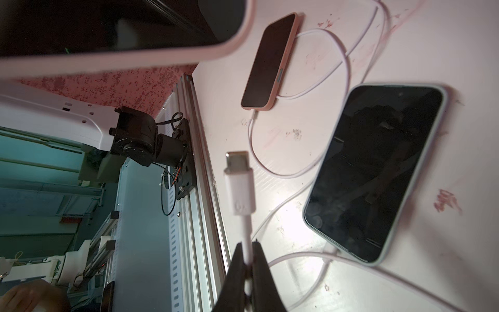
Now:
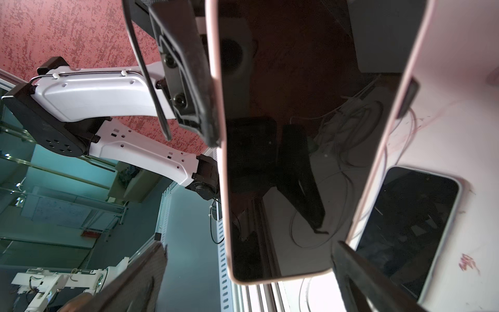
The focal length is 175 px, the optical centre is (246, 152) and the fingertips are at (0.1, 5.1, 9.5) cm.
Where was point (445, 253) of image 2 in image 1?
[418, 191]
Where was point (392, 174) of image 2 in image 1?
[357, 98]
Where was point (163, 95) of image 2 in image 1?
out of view
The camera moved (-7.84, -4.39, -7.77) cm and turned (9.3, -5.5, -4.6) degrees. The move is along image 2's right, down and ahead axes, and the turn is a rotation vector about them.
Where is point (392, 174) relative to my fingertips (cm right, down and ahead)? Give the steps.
Same point in image 1: (357, 98)
Lens distortion: small, but non-square pixels can throw off triangulation
Depth by eye ≈ 25.2 cm
Right of the camera ≈ 21.1 cm
Down from the camera ≈ 2.9 cm
From the fingertips = (right, down, depth) - fingertips = (21.1, 2.9, 25.2) - (0.1, 5.1, 9.5) = (21.0, -2.2, 15.7) cm
If I closed now, would that point be between the fingertips? no
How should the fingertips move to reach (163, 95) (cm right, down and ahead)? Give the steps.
Same point in image 1: out of view, so can't triangulate
Depth by eye ≈ 22.1 cm
Right of the camera ≈ -10.4 cm
Down from the camera ≈ -6.7 cm
From the fingertips = (right, down, depth) - fingertips = (-10.4, -6.7, 22.1) - (0.1, 5.1, 9.5) = (-10.5, -11.8, 12.6) cm
If I closed now, would that point be between the fingertips? no
